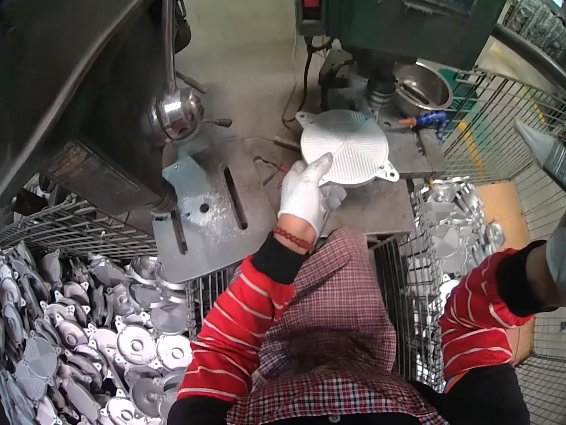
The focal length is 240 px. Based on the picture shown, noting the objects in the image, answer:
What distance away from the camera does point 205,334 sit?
29.7 centimetres

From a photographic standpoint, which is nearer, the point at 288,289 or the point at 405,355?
the point at 288,289

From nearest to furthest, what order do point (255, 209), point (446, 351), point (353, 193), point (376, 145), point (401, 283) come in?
point (446, 351)
point (376, 145)
point (255, 209)
point (353, 193)
point (401, 283)

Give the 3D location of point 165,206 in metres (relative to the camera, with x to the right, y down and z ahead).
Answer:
(-0.191, -0.010, 0.350)

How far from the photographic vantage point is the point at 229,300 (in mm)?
311

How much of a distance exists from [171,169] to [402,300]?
89.7 cm

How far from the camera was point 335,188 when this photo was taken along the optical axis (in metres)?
0.332

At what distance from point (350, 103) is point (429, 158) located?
181mm

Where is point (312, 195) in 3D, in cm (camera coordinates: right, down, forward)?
(3.9, -2.3, 30.9)

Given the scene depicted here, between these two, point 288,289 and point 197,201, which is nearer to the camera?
point 288,289

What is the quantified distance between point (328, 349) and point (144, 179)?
1.436 ft

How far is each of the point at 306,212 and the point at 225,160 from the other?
26.4 centimetres

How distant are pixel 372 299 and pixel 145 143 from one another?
540 millimetres

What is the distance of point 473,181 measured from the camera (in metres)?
0.997

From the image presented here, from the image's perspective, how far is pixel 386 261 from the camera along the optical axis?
933mm

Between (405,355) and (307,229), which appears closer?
(307,229)

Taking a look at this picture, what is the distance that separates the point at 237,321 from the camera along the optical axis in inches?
11.75

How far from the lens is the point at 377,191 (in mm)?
702

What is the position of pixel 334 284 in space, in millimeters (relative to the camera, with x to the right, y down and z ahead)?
(117, 165, 518)

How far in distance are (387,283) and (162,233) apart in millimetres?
889

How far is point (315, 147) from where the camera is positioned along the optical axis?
355 millimetres

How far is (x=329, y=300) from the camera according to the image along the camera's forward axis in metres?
0.507

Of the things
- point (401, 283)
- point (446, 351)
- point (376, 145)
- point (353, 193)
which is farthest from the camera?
point (401, 283)
